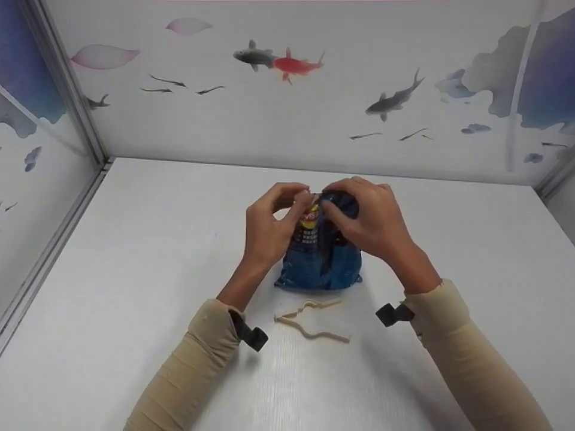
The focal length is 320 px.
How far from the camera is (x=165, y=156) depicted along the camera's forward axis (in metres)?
0.81

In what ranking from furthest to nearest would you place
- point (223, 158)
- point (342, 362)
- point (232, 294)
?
point (223, 158)
point (342, 362)
point (232, 294)

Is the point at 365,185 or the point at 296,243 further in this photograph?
the point at 296,243

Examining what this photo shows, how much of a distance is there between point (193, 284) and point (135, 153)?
41.7 cm

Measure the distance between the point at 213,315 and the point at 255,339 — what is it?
8.6 centimetres

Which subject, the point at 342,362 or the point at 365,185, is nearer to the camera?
the point at 365,185

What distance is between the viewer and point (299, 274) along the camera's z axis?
57.5 cm

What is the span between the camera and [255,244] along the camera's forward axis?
0.47 m

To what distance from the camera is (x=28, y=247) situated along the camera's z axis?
25.14 inches

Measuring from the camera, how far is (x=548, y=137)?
80.1cm

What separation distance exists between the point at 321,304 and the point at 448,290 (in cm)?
22.6

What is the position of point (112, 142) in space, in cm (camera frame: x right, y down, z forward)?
(-45.1, -18.9, 79.8)

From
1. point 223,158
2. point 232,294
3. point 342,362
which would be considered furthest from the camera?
point 223,158

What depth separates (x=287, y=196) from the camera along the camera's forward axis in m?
0.51

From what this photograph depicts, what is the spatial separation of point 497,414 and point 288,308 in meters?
0.31

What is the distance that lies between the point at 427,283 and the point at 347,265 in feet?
0.58

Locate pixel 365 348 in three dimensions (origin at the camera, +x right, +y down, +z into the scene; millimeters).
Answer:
(132, 228, 552)

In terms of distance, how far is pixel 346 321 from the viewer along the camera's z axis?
577 millimetres

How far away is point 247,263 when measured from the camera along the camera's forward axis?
463 millimetres

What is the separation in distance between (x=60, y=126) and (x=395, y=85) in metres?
0.75

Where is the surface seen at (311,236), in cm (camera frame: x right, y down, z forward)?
(4.0, 3.5, 53.2)

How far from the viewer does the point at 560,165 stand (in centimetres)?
85.0
